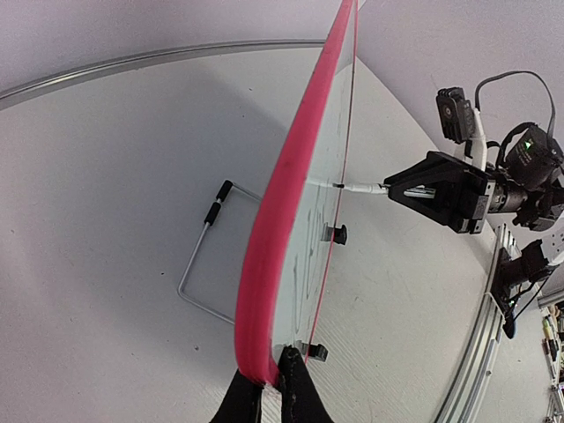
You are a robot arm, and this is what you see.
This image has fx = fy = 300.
In this image, the depth of point <227, 326> is roughly 11.3 inches.
In this image, the depth of point <332, 260> is roughly 15.2 inches.
In this image, the depth of point <46, 349> is roughly 7.6 inches.
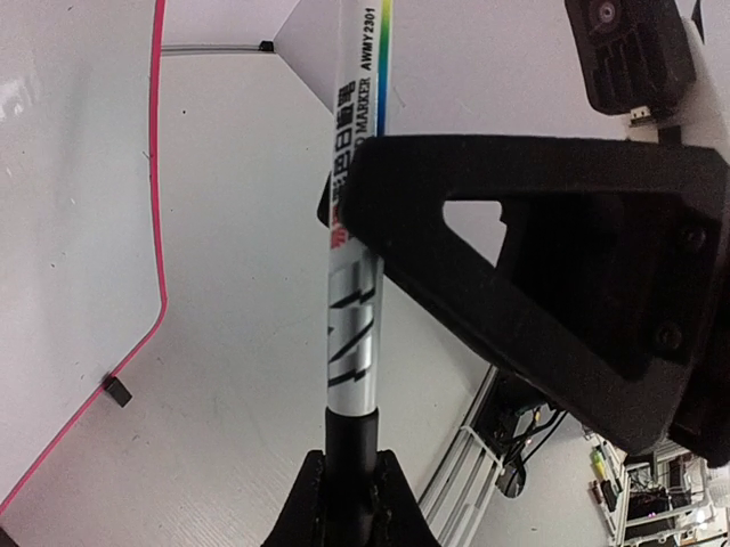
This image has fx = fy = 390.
In this image, the depth of point <227, 487> is roughly 11.0 inches.
In this image, the depth of point <347, 141> is roughly 2.6 inches.
In this image, the depth of point <39, 121> is roughly 4.6 inches.
